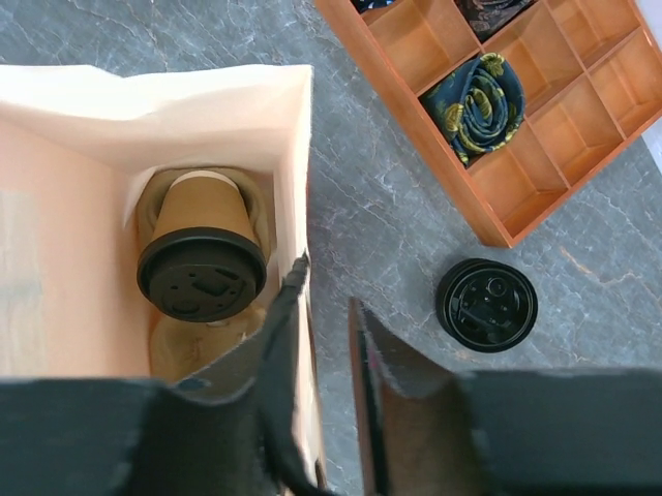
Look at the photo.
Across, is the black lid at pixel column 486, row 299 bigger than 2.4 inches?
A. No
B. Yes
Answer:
B. Yes
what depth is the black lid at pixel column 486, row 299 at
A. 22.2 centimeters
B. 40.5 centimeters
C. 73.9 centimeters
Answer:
B. 40.5 centimeters
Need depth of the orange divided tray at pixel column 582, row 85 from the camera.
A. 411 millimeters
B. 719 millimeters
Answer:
A. 411 millimeters
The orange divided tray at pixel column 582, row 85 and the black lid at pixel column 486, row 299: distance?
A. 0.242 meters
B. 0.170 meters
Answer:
A. 0.242 meters
